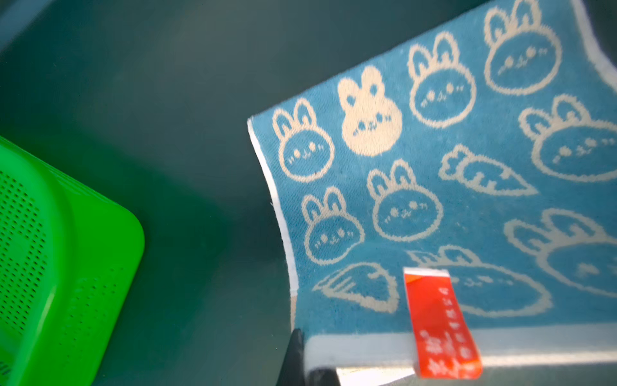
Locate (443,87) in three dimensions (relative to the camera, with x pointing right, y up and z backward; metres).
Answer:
(0.107, 0.086, -0.168)

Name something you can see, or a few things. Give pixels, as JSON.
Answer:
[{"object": "red label", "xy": [440, 321]}]

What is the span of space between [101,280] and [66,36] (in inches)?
11.15

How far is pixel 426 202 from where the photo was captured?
0.167 m

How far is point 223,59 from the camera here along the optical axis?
219mm

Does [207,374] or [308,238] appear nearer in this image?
[308,238]

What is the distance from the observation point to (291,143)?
7.62 inches

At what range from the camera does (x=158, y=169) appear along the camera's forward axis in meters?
0.229

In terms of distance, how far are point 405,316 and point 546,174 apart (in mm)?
158

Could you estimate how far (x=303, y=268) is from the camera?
0.604 feet

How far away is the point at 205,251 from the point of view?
217mm

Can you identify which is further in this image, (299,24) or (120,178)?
(120,178)

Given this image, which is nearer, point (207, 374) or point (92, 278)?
point (92, 278)

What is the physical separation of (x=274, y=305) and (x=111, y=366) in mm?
196

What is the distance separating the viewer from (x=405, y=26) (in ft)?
0.610

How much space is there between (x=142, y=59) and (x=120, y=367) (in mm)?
311

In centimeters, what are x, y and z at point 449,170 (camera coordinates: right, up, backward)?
(11.1, 2.5, -16.7)

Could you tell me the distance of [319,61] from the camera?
200mm
